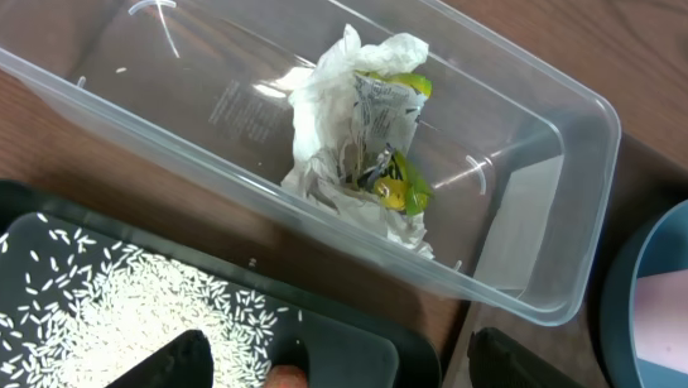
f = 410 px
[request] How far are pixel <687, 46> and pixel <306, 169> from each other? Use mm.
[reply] 410 millimeters
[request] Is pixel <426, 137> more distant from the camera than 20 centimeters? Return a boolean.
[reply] true
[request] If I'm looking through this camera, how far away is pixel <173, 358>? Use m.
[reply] 0.076 meters
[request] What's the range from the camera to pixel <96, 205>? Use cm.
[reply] 24.5 centimeters
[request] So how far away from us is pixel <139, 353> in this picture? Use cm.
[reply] 22.9 centimeters
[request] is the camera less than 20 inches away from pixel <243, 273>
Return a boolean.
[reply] true
